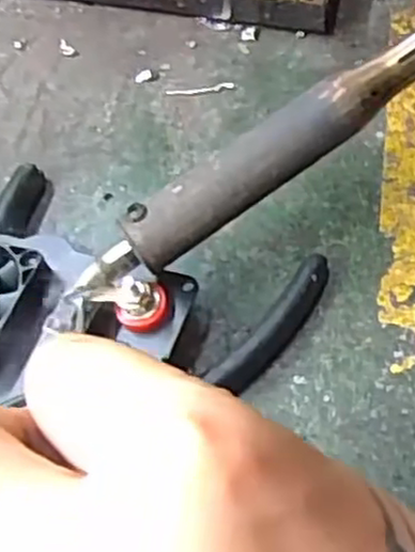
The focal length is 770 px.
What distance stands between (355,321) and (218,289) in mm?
48

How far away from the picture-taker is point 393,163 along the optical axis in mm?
283

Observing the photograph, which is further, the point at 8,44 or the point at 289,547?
the point at 8,44

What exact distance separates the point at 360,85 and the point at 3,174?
0.467 feet

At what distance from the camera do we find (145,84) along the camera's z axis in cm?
31.3

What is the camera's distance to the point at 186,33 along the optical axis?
0.324 m

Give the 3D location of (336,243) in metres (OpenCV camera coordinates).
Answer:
(0.046, -0.012, 0.269)

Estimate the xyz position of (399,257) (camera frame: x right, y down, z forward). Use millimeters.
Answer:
(67, -6, 264)

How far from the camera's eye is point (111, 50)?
1.058ft

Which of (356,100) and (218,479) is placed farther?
(356,100)

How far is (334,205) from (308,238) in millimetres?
17

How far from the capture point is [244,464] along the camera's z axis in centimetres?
12.2

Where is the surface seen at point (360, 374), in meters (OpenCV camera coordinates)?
(0.050, 0.032, 0.246)

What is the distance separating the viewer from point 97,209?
0.285m

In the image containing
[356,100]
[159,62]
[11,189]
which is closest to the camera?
[356,100]

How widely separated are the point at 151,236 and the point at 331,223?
0.256ft

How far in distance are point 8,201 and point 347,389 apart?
13.5cm

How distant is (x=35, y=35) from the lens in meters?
0.331

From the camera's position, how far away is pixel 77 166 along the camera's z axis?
0.296 meters

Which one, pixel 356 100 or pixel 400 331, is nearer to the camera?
pixel 356 100

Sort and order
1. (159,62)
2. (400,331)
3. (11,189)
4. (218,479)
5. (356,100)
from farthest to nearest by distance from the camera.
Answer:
(159,62) > (11,189) > (400,331) > (356,100) > (218,479)

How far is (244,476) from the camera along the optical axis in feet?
0.398

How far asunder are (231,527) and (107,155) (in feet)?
0.661
